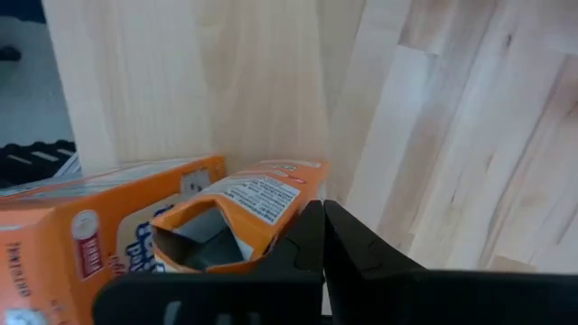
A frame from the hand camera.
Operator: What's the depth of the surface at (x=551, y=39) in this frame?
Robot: About 27.6 cm
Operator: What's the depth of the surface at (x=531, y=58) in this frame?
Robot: About 28.1 cm
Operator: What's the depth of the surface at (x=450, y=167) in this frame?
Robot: About 31.2 cm
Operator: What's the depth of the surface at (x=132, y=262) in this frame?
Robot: About 11.8 cm
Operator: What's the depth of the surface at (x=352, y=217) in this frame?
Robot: About 8.9 cm
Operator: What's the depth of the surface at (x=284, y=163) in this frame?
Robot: About 16.7 cm
